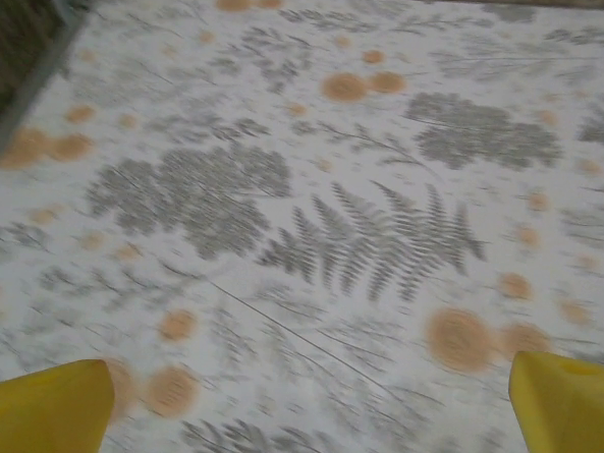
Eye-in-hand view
Pixel (81, 3) sits 466 millimetres from the camera.
Pixel (134, 403) lies at roughly 224 millimetres from the camera.
In camera coordinates, pixel (165, 70) has a depth of 377 millimetres.
The distance from the camera to pixel (171, 443) is 214 millimetres.
In camera coordinates, pixel (514, 138) has a depth of 334 millimetres.
